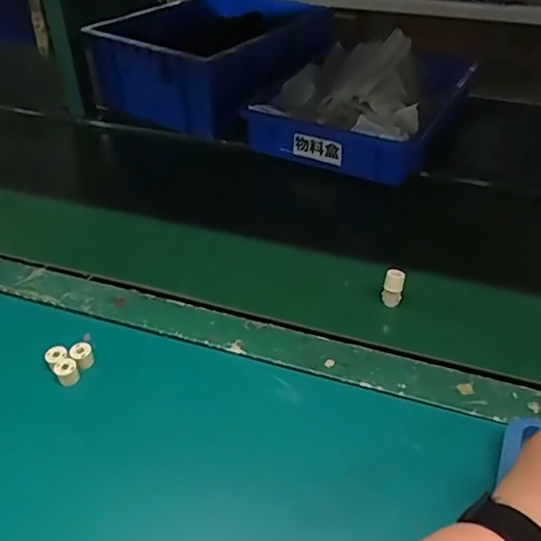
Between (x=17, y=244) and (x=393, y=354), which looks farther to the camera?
(x=17, y=244)

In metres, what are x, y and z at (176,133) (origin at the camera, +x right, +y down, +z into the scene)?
(-0.155, -0.227, 0.894)

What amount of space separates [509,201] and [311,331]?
1.343 feet

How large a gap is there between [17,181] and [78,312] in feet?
5.457

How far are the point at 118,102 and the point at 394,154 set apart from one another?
50.6cm

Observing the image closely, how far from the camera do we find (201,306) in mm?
595

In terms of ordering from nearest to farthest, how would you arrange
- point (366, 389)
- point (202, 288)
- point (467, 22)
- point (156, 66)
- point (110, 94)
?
1. point (366, 389)
2. point (202, 288)
3. point (156, 66)
4. point (110, 94)
5. point (467, 22)

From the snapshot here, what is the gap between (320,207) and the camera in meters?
0.811

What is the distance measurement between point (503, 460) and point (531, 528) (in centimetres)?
14.3

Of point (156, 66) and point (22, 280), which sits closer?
point (22, 280)

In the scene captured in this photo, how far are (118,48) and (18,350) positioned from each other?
558 mm

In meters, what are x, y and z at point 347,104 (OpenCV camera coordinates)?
(0.122, -0.264, 0.859)

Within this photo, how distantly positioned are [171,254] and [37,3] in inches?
20.49

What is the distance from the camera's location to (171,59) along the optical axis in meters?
0.848

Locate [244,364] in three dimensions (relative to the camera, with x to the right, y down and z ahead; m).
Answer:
(-0.025, 0.092, 0.530)

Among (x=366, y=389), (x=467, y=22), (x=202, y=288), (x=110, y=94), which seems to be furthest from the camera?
(x=467, y=22)

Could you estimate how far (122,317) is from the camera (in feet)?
1.897

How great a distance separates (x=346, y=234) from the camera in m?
0.813

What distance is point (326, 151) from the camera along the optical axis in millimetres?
798

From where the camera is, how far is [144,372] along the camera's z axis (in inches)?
21.18

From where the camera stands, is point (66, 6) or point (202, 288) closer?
point (202, 288)

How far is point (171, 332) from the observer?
0.561 m

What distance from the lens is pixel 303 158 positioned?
0.822 m
